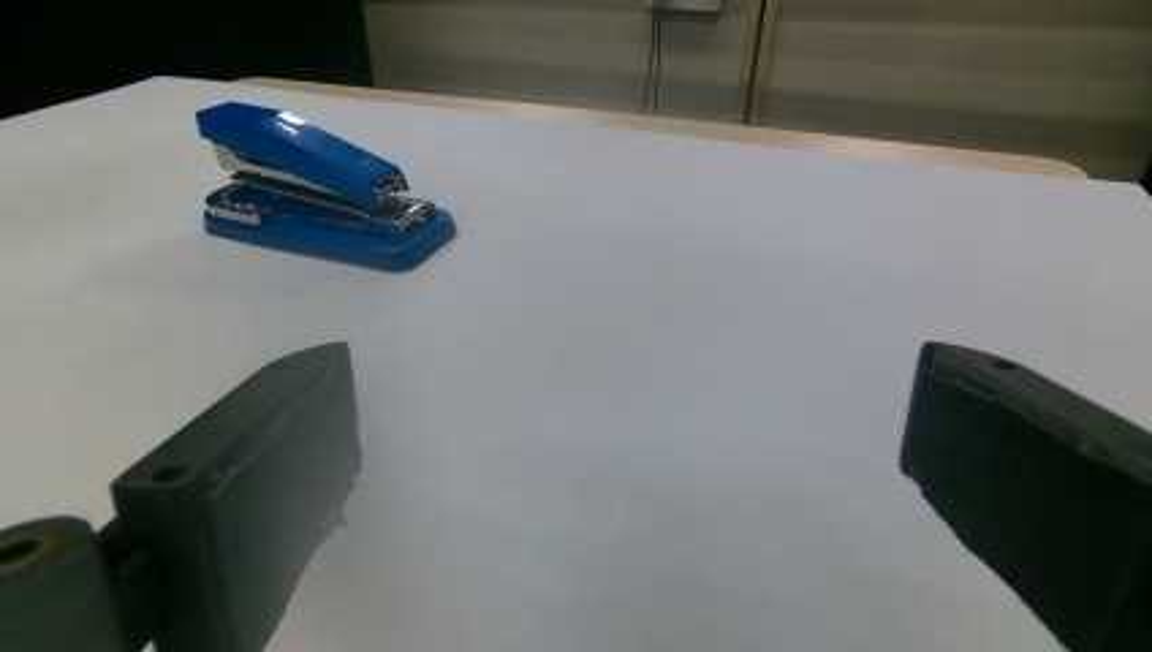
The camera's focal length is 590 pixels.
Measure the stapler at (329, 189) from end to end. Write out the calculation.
True span ≈ 12.1 cm
Edges: (227, 169), (446, 213)
Span in pixels = sqrt((446 - 227)^2 + (213 - 169)^2) = 223 px
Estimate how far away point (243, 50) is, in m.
1.029
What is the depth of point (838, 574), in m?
0.148
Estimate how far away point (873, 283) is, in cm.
25.1
